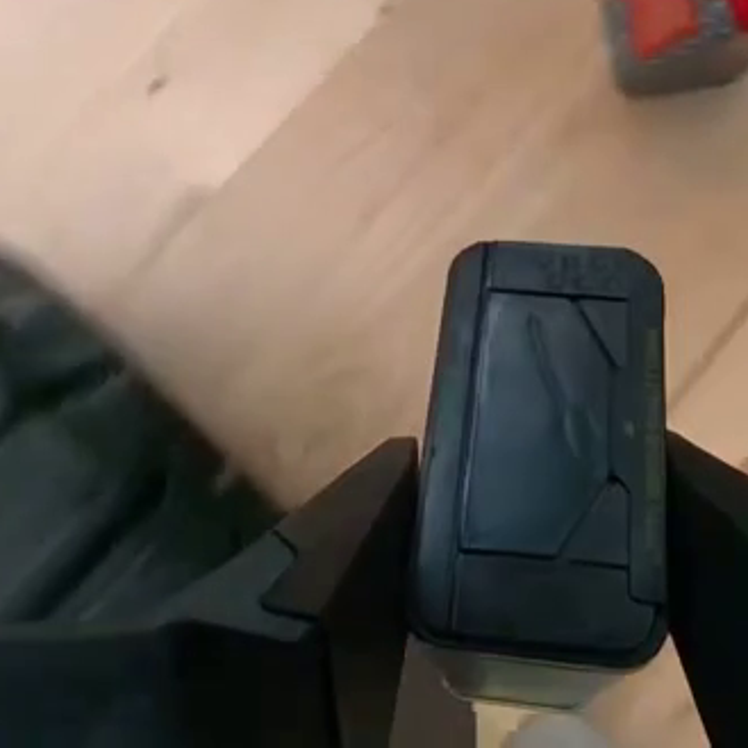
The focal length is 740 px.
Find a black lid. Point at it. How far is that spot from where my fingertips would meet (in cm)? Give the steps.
Where the fingertips would meet: pixel (517, 474), depth ~ 11.0 cm
Black lid: pixel (542, 499), depth ~ 8.7 cm
Ahead = object depth - fingertip depth = 8.7 - 11.0 = -2.3 cm
Right of the fingertips ~ 0.1 cm
Down from the fingertips ~ -0.1 cm
Distance = sqrt(ahead**2 + right**2 + down**2) = sqrt((-2.3)**2 + 0.1**2 + (-0.1)**2) = 2.3 cm
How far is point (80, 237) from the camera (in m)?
0.241
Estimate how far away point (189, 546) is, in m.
0.177
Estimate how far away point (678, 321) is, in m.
0.310
